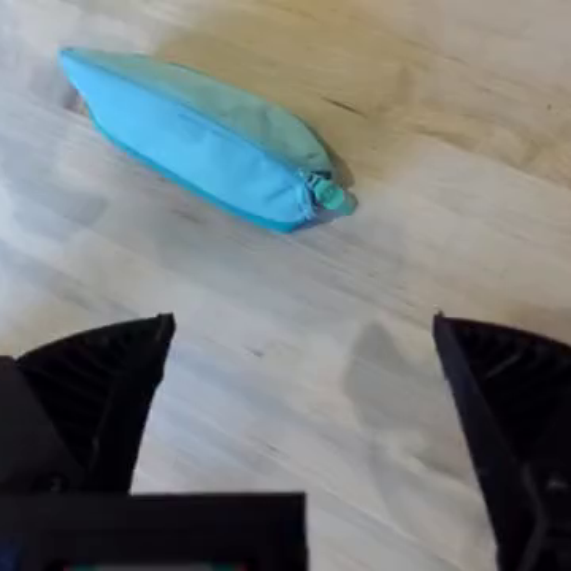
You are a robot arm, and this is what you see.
Planning a pinch grasp on the light blue bag at [219, 140]: how wide is it? [centimetres] Format: JSON
=> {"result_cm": 8.5}
What's the camera's distance to the light blue bag at [219, 140]? [centimetres] Format: JSON
=> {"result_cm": 40.6}
Figure out the length of the light blue bag at [219, 140]. [centimetres] Format: JSON
=> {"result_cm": 24.4}
